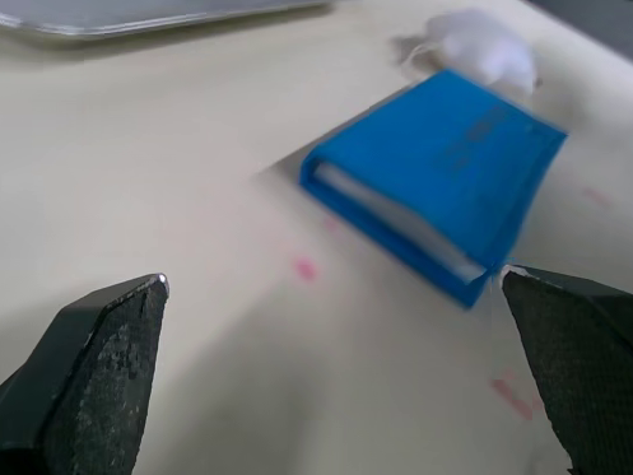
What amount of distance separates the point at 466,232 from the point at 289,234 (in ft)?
0.216

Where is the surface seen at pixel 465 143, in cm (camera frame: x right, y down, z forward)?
(7.2, -4.6, 24.6)

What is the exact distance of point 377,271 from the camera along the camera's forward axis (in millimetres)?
186

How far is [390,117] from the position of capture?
23.8cm

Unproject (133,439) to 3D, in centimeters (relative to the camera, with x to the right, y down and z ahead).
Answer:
(-2.9, 3.3, 7.9)

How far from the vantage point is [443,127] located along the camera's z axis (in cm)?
25.1

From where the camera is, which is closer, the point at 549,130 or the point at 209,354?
the point at 209,354

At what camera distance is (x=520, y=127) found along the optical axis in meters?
0.285

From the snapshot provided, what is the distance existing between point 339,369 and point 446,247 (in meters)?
0.067

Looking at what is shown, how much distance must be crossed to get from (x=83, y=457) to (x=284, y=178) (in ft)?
0.502

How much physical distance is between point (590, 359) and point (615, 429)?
10 millimetres

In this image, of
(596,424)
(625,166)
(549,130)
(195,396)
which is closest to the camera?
(596,424)

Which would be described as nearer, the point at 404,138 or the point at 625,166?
the point at 404,138

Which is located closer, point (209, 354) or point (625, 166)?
point (209, 354)

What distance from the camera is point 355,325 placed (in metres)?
0.162

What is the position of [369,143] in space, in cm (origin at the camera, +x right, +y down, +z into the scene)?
(2.2, -4.0, 21.3)

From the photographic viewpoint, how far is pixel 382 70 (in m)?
0.324

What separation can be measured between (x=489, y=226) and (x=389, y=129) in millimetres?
64

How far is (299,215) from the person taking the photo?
0.191 m

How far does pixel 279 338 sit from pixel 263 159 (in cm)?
8.8

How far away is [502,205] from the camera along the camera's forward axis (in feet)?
0.702

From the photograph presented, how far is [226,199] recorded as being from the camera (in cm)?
18.2

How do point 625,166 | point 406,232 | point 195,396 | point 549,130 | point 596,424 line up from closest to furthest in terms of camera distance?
point 596,424 < point 195,396 < point 406,232 < point 549,130 < point 625,166
